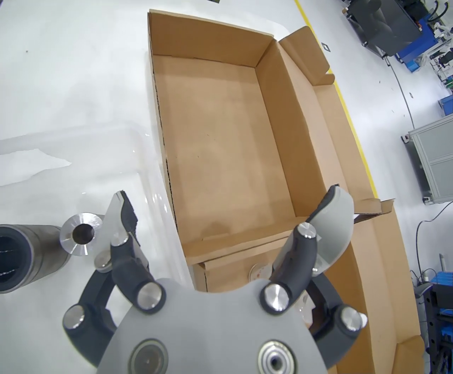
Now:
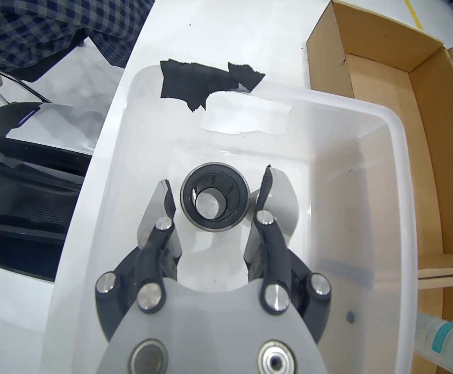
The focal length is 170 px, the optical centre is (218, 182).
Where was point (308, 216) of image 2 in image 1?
[167, 218]
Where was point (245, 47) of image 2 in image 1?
[80, 66]
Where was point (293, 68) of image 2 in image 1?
[136, 81]
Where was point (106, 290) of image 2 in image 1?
on the gripper
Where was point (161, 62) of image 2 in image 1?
out of view
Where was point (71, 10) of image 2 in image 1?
out of view
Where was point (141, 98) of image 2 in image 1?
out of view
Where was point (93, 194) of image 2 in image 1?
out of view
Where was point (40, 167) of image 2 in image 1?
out of view
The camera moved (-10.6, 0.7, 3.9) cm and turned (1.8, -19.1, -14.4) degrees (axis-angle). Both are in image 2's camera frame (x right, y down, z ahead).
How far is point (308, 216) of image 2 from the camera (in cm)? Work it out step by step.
Match in image 1: (167, 218)
Lens distortion: small
Corrected for the turn = (167, 218) rotated by (-1.8, 19.1, 14.4) degrees = (217, 215)
Parallax in x = 217 - 308 = -91 px
Pixels from centre = 217 - 218 = -1 px
Depth = (focal length * move right - pixels from centre * move ahead) / parallax = (170 * (-10.6) - (-1) * 3.9) / (-91) = (-1802 - (-3.9)) / (-91) = -1798.1 / (-91) = 19.8 cm
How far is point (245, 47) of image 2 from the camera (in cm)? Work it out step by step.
Match in image 1: (80, 66)
Lens distortion: too large to triangulate
Estimated depth: about 24.1 cm
